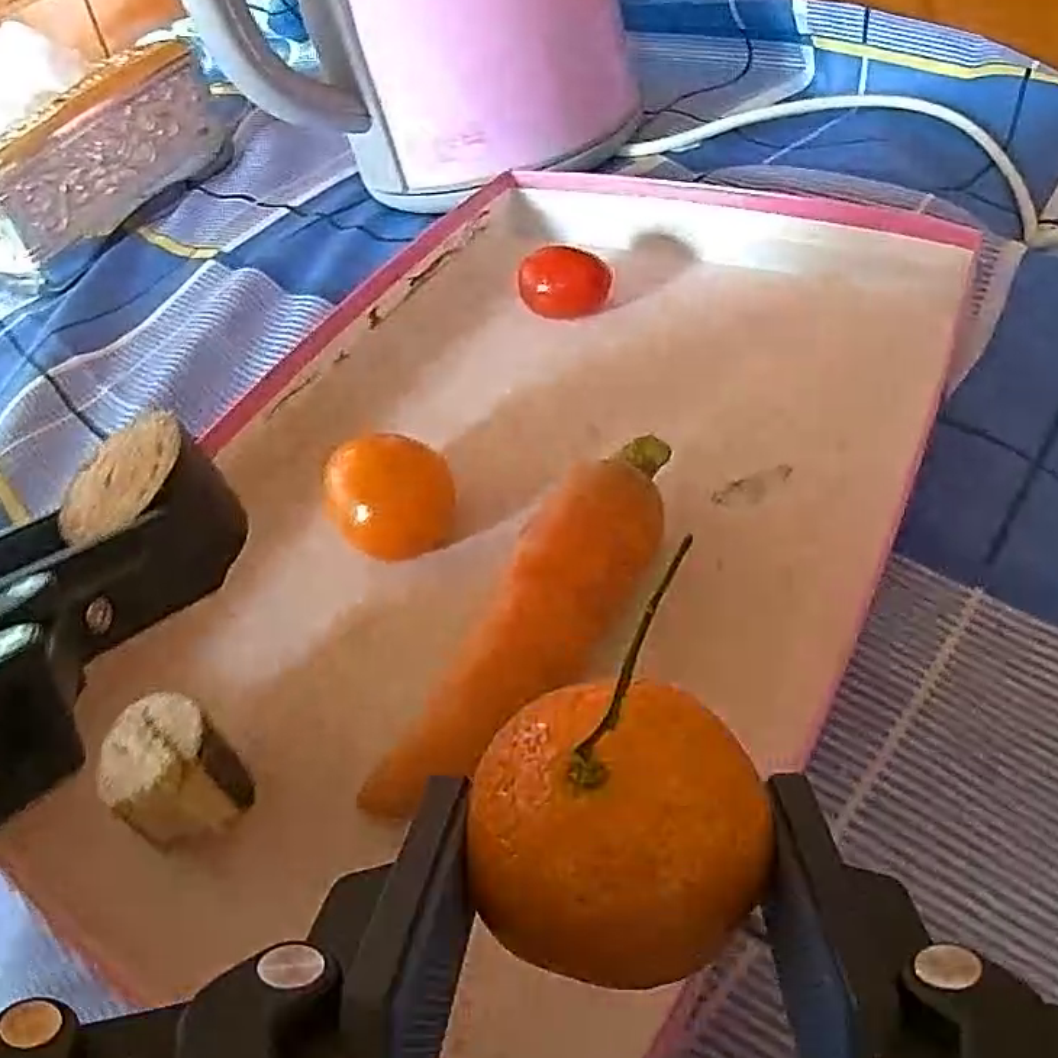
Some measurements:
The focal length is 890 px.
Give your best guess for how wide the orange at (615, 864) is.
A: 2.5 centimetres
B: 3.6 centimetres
B
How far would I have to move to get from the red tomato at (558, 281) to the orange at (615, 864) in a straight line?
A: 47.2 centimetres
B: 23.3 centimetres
B
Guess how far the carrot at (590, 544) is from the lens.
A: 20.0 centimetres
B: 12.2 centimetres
A
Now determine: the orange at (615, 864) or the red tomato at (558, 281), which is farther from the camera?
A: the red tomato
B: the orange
A
